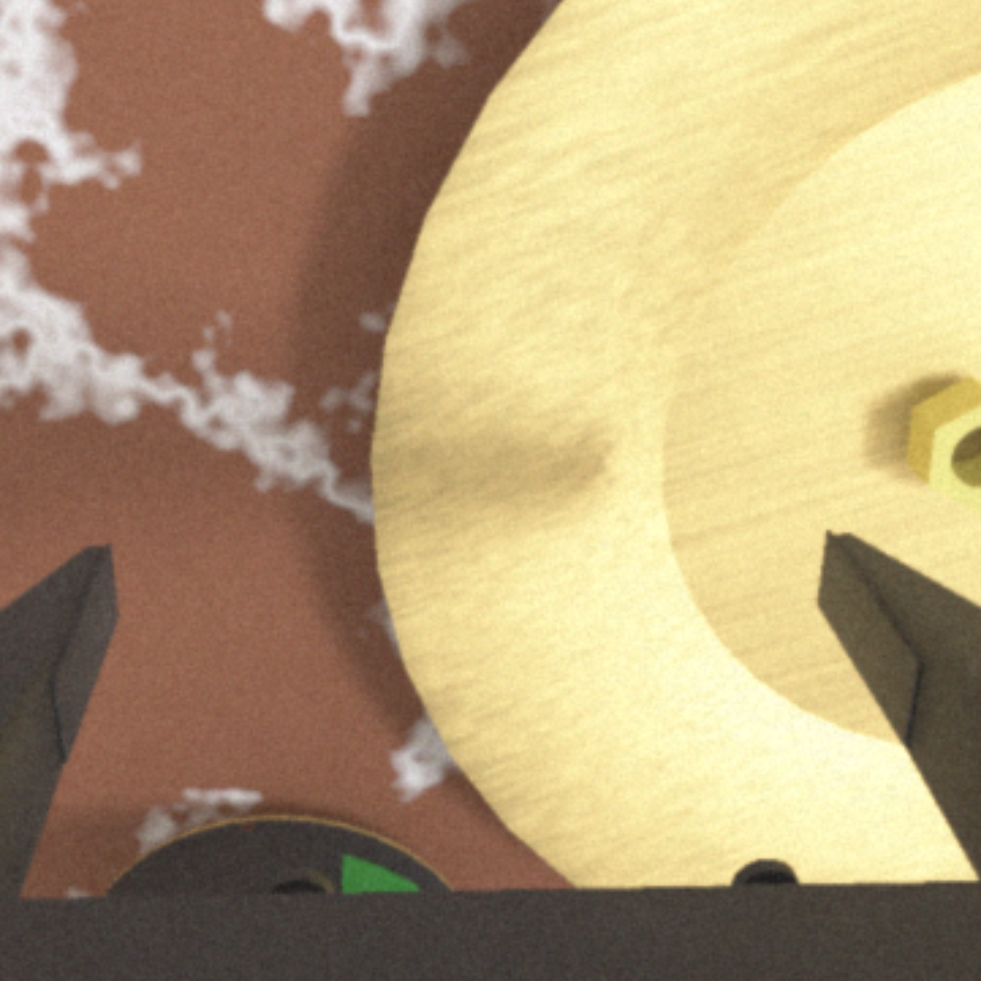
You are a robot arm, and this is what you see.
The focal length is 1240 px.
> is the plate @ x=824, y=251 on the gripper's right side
Yes.
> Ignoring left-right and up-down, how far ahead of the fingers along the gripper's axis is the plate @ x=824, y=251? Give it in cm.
3.2 cm.
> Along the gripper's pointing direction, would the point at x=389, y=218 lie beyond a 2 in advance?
No.
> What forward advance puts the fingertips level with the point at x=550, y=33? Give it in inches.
0.8 in.
